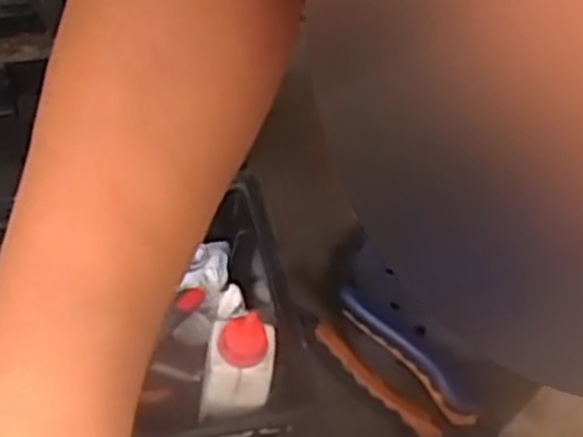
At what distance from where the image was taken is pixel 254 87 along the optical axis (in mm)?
319

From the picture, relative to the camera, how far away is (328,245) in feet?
2.157

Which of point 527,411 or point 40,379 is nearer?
point 40,379

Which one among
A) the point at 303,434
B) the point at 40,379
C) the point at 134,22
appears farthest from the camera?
the point at 303,434

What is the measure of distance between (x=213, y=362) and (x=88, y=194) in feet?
0.755

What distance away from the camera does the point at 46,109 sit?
29.2 centimetres

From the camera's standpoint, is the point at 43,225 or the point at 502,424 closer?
the point at 43,225

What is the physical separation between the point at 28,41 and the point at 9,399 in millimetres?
525

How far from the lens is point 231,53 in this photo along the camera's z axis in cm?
30.3

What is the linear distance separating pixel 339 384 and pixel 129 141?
0.348 metres

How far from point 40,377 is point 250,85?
0.423 feet

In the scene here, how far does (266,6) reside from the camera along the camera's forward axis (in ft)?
1.023

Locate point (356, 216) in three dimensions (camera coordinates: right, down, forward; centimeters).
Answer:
(4.8, -0.2, 66.6)

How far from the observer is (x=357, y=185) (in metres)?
0.666

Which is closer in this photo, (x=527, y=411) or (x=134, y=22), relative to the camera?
(x=134, y=22)

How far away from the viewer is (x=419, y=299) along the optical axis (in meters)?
0.595

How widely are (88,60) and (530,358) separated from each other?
0.389 m

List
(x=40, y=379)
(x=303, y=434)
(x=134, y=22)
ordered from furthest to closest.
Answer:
(x=303, y=434), (x=134, y=22), (x=40, y=379)

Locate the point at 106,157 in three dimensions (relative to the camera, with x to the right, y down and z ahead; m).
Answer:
(-0.062, -0.020, 0.282)

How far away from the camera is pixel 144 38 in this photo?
0.284 meters

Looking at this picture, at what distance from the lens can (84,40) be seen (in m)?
0.293

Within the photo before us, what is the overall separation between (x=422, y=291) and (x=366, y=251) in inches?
1.79

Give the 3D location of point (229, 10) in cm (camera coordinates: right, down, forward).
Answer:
(-2.2, -7.3, 29.9)
